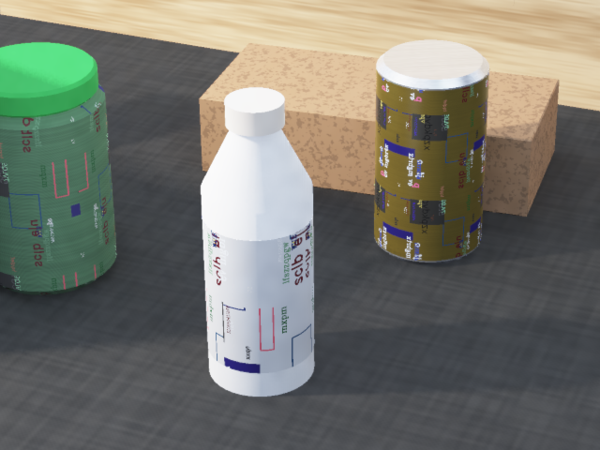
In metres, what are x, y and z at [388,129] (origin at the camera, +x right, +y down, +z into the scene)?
(0.052, -0.055, 0.961)

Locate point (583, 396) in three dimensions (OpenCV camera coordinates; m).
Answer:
(0.150, 0.091, 0.874)

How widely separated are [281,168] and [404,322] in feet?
0.514

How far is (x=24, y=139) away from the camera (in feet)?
2.994

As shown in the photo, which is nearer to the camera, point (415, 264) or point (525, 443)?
point (525, 443)

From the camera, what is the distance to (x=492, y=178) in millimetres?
1039

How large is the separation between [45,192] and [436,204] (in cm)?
22.8

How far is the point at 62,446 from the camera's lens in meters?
0.840

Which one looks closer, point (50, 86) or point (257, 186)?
point (257, 186)

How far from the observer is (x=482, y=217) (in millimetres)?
1007

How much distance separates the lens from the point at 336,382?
888mm

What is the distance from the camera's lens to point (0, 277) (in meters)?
0.965

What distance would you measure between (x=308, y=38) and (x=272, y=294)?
1.710 ft

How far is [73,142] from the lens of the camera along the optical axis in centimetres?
92.4

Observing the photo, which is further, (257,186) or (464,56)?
(464,56)

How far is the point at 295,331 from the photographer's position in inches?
34.05

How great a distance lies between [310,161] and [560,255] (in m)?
0.178

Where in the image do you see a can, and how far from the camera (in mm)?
[430,150], 953 mm
